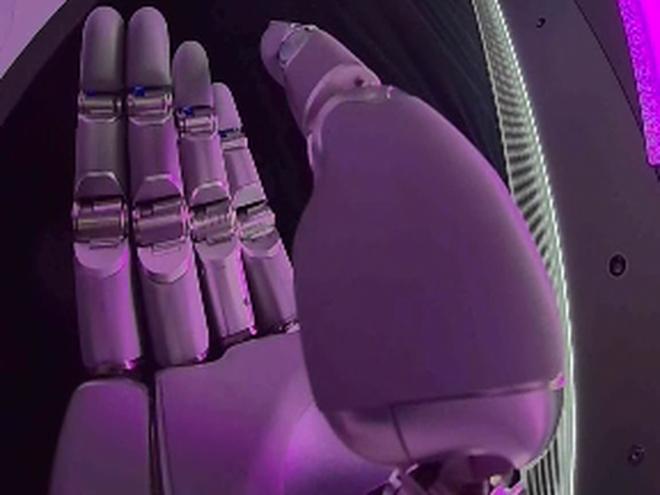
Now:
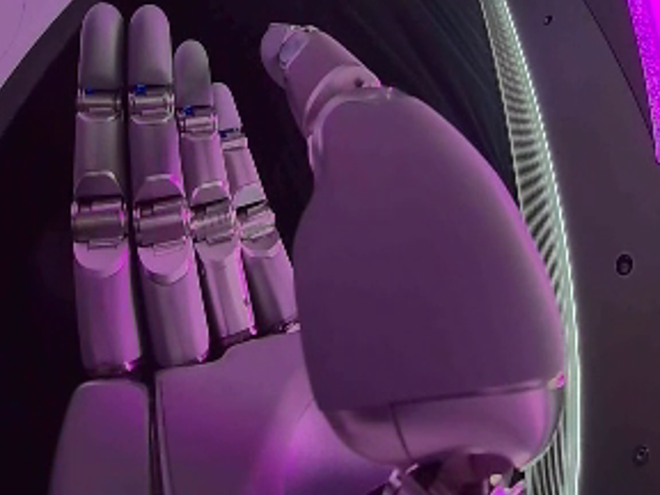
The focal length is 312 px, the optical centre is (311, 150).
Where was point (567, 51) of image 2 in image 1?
[559, 54]
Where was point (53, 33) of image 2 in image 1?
[44, 37]
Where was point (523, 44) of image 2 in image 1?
[516, 47]
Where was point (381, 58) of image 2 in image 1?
[375, 61]
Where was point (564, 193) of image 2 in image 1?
[557, 196]
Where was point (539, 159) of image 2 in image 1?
[532, 162]
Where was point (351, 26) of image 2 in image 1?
[344, 29]
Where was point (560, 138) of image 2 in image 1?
[553, 141]
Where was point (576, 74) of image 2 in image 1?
[569, 77]
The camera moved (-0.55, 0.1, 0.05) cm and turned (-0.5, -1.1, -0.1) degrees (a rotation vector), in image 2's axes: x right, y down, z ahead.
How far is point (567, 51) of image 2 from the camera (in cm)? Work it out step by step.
In image 1: (559, 54)
Lens distortion: too large to triangulate
Estimated depth ≈ 148.5 cm
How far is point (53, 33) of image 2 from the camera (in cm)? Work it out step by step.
In image 1: (44, 37)
Lens distortion: too large to triangulate
Estimated depth ≈ 22.4 cm
